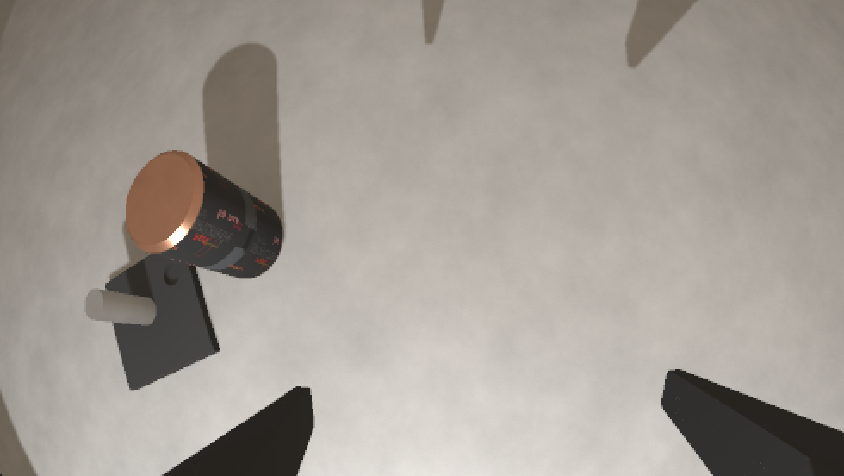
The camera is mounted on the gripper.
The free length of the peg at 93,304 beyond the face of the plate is 3 in.
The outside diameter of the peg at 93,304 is 1 in.
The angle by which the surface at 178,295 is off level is 0°.
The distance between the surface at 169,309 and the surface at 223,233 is 5 in.
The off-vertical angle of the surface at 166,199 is 90°.
